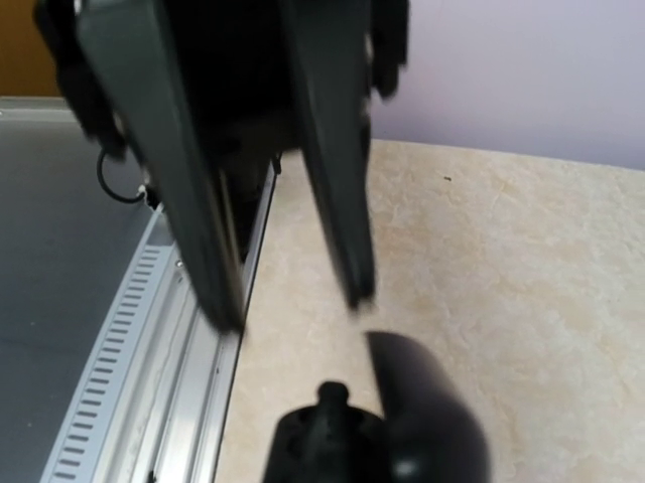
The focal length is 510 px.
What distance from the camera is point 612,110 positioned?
733 mm

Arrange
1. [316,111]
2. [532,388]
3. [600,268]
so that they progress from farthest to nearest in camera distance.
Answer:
[600,268]
[532,388]
[316,111]

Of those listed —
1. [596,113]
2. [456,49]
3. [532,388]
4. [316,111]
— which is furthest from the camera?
[596,113]

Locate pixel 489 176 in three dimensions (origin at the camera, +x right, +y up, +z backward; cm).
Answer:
(23.6, 9.0, -68.3)

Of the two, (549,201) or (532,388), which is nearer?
(532,388)

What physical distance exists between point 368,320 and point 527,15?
491 mm

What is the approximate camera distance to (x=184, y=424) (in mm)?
387

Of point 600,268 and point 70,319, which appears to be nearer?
point 70,319

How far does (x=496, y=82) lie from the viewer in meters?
0.72

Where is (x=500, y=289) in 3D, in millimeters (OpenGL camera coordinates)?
(192, -50, -521)

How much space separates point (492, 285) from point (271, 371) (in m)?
0.25

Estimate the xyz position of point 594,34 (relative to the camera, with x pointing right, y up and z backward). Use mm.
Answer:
(399, 299, -659)

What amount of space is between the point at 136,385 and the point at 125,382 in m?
0.01

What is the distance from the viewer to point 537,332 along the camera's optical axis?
479 millimetres

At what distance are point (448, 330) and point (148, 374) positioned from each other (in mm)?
276

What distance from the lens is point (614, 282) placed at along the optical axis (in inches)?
21.20

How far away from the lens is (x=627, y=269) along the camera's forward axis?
0.56m

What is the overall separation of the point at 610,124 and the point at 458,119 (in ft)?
0.83

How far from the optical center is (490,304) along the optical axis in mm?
504

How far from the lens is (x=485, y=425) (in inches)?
15.79

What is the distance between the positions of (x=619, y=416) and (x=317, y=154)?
44.6cm

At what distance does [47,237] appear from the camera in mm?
537

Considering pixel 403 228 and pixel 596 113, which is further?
pixel 596 113
